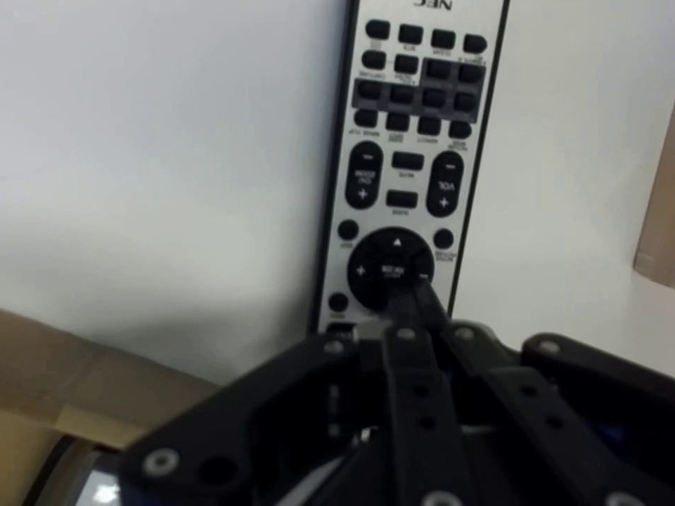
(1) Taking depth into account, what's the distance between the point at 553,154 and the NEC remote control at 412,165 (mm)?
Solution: 63
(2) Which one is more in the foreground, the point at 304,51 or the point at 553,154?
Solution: point at 304,51
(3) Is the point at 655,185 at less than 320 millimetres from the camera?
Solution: Yes.
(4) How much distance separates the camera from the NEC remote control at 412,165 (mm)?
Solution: 172
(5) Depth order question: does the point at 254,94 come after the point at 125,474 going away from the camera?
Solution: Yes.
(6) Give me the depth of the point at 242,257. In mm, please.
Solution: 182
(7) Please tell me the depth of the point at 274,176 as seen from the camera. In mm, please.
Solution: 177
